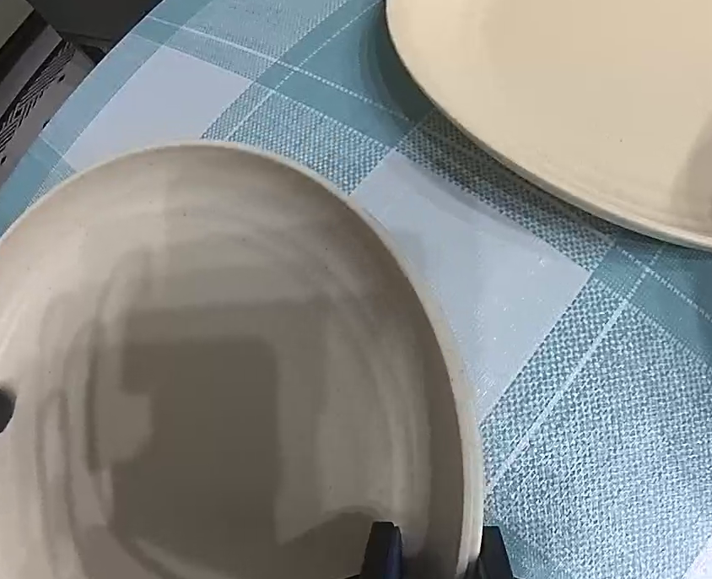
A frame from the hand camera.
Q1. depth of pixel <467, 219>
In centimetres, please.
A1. Close to 15.8cm.

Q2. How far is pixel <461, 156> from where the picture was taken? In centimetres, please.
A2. I'd estimate 16.6cm.

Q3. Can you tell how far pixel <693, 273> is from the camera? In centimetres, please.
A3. The depth is 13.5cm.

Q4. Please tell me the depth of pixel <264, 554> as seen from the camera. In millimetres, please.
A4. Somewhere near 130mm.

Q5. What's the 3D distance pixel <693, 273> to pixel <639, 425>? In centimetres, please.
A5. Around 5.2cm.

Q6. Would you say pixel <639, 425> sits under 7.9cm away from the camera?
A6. Nope.

